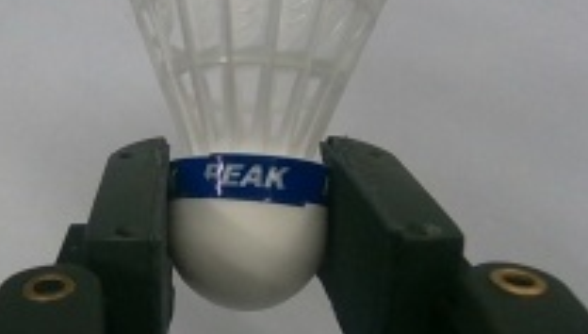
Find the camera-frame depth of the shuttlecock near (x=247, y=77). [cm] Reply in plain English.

It's roughly 10 centimetres from the lens.

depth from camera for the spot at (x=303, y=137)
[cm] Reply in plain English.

It's about 10 centimetres away.

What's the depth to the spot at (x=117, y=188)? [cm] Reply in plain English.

It's about 9 centimetres away.

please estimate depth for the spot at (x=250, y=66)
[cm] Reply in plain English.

The depth is 10 centimetres.

